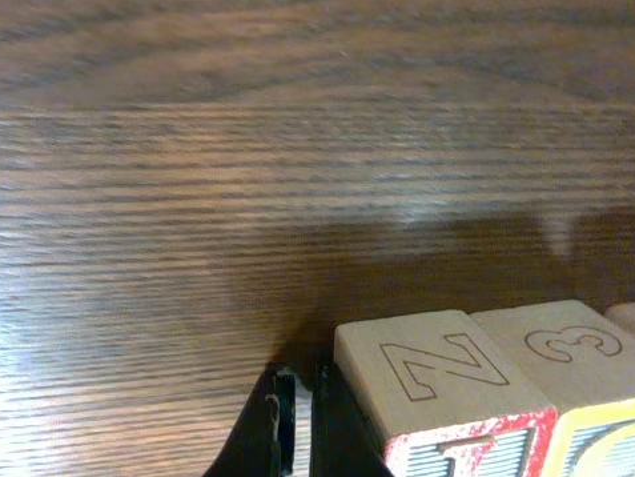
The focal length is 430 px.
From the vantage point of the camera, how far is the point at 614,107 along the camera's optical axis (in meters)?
0.09

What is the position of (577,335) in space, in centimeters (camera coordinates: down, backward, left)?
(2.0, -9.3, -5.3)

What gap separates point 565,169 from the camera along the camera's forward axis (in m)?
0.09

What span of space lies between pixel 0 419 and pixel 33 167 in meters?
0.06

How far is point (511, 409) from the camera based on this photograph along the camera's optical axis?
0.238 ft

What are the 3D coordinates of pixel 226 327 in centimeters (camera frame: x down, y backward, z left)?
(1.8, -8.8, 1.9)

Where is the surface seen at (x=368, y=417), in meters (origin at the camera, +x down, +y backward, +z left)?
(0.031, -0.075, -0.009)

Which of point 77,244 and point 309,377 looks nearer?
point 77,244

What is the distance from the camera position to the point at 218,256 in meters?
0.08

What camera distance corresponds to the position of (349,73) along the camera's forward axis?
0.07m

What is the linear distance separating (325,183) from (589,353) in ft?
0.20

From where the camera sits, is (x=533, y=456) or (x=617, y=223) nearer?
(x=533, y=456)

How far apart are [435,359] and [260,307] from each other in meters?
0.04

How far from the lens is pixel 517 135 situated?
0.09 meters

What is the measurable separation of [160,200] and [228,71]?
0.03 metres

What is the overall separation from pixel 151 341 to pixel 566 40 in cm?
9.8

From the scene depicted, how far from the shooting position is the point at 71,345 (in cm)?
8.2

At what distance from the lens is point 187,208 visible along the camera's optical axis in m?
0.08

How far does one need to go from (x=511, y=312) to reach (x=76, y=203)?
93mm

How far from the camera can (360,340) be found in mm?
89
